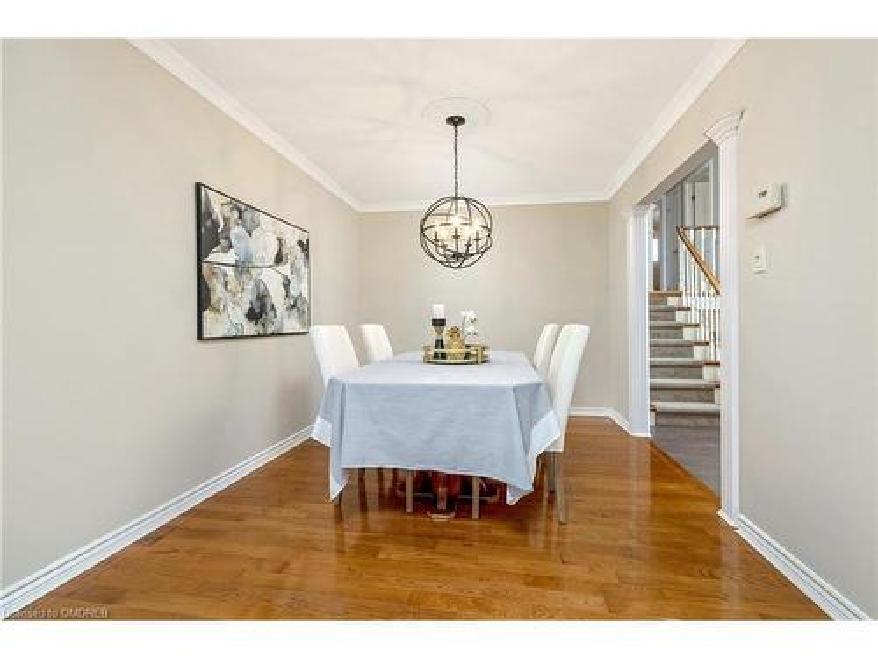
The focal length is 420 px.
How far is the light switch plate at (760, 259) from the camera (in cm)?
177.4
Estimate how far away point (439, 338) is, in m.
2.824
